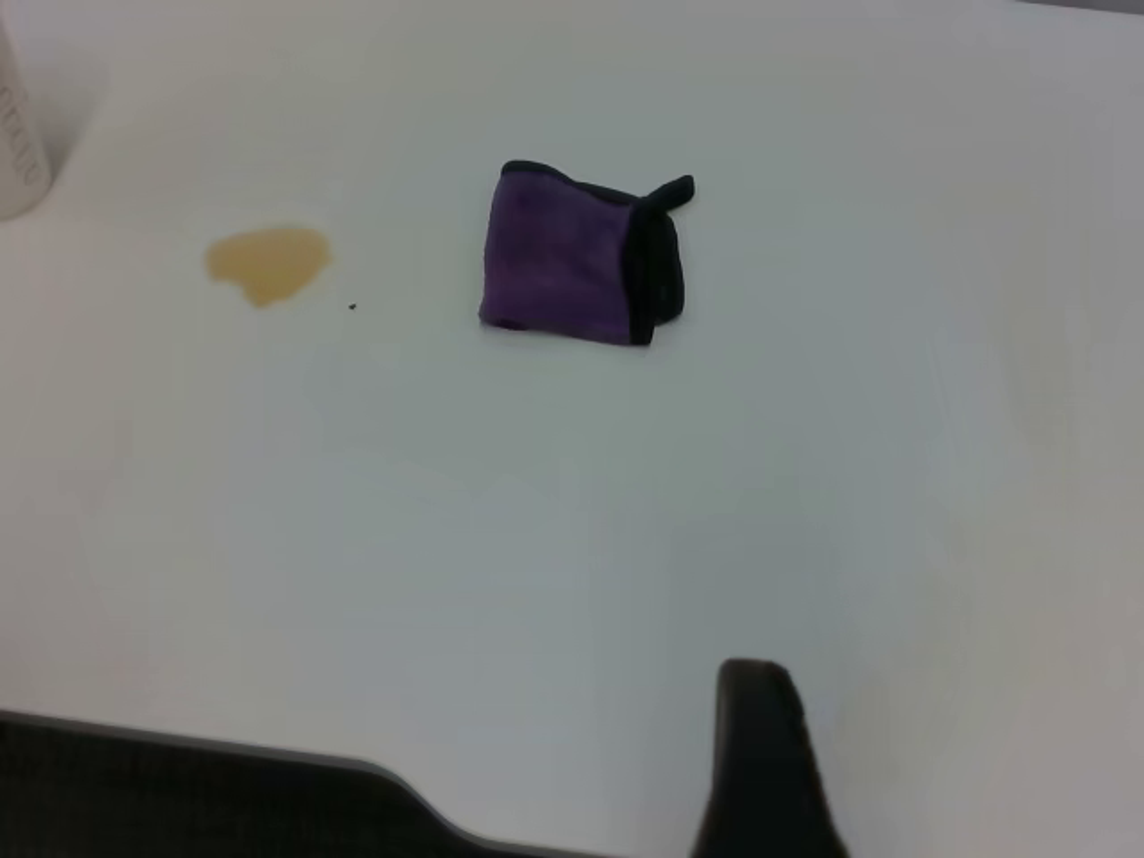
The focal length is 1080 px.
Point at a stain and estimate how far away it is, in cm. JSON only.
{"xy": [270, 261], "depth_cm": 61.5}
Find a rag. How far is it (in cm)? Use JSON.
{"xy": [567, 254], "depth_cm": 60.7}
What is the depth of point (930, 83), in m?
0.71
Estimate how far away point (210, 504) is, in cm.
53.2
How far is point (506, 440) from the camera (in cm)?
55.5
